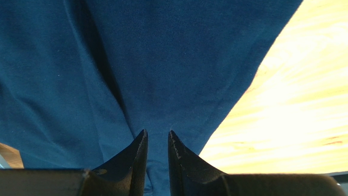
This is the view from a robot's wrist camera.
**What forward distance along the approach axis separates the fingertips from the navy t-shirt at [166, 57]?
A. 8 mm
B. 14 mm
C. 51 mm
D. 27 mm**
D. 27 mm

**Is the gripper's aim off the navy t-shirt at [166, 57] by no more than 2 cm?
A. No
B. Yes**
A. No

